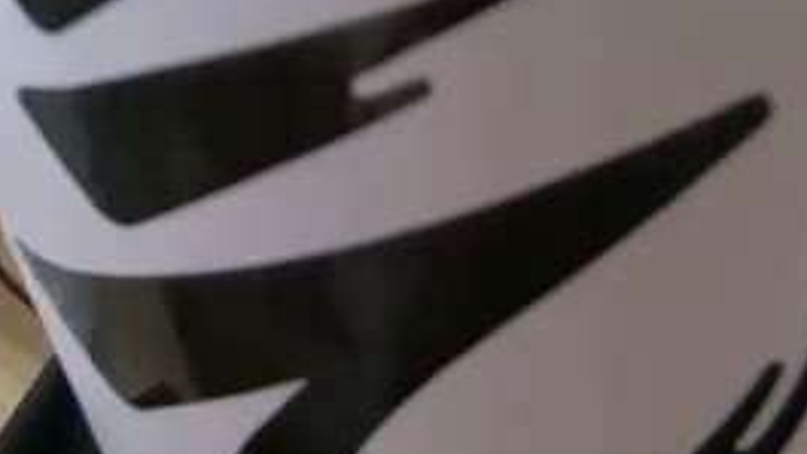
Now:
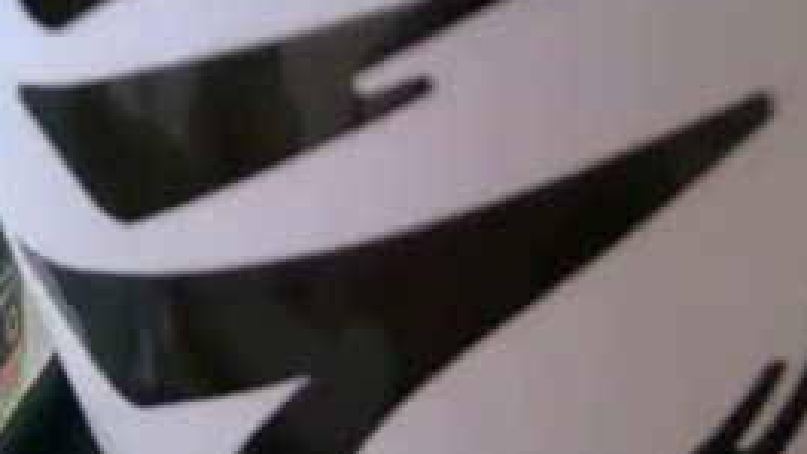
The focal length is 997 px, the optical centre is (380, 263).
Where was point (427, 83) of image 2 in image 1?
moved
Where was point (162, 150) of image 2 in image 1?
on the gripper
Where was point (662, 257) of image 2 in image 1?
moved
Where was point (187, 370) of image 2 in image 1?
on the gripper
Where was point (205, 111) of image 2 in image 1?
on the gripper
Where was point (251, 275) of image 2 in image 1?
on the gripper
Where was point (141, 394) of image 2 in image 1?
on the gripper
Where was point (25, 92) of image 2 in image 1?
on the gripper
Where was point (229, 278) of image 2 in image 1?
on the gripper
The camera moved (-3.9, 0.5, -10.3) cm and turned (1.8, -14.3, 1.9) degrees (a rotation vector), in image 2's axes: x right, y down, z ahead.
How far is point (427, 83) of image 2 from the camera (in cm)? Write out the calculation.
Match in image 1: it moved, so can't triangulate
Depth by eye ~ 4.6 cm
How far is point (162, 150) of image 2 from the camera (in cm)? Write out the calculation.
Match in image 1: it moves with the camera, so can't triangulate
Depth by eye ~ 5.2 cm
